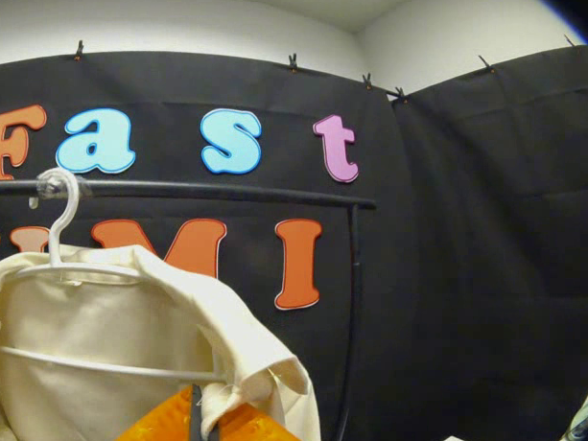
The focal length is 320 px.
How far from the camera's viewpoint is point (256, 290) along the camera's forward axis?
35.72 inches

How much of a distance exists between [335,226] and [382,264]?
0.894 feet

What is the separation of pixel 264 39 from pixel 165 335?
1385 millimetres

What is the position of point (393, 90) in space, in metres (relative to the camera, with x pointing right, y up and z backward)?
(0.583, 0.768, -1.432)

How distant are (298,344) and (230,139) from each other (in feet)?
2.609

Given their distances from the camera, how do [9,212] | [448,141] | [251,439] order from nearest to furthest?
[251,439]
[9,212]
[448,141]

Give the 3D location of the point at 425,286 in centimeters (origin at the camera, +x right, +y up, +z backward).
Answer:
(58.6, -29.3, -120.4)

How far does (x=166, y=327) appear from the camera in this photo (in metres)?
0.210

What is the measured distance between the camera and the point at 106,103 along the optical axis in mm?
767

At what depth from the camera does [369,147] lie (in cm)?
121.5

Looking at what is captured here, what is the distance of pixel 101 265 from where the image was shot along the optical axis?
205 millimetres

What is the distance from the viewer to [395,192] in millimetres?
1238

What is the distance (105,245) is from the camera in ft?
2.287

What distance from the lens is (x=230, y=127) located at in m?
0.932

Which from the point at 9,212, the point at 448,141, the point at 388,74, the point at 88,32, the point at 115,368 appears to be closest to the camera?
the point at 115,368

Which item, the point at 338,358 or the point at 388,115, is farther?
the point at 388,115

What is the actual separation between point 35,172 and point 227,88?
2.318ft

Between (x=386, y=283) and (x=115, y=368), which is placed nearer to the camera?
(x=115, y=368)

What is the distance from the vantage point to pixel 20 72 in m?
0.613

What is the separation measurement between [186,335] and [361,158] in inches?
43.32

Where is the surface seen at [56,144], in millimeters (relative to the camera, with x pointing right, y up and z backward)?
(-674, 284, -672)

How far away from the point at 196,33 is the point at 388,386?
73.98 inches
